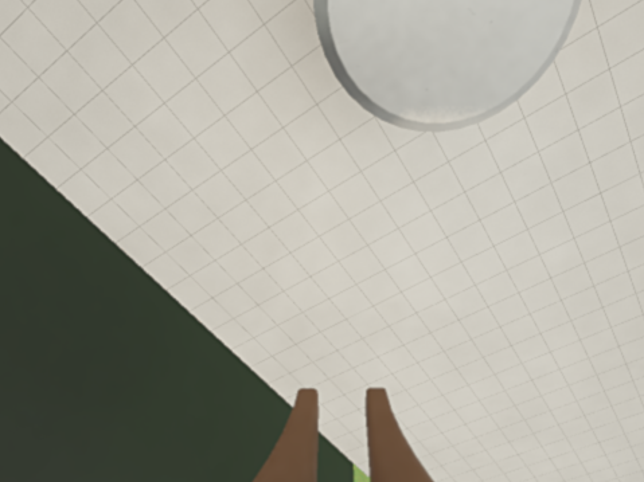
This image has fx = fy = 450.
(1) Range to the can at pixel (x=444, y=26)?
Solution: Its depth is about 0.126m.
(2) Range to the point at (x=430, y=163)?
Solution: Its depth is about 0.261m.
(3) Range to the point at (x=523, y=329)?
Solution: Its depth is about 0.323m.
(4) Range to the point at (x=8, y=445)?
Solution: Its depth is about 0.443m.
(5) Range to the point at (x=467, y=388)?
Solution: Its depth is about 0.357m.
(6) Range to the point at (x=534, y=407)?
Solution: Its depth is about 0.367m.
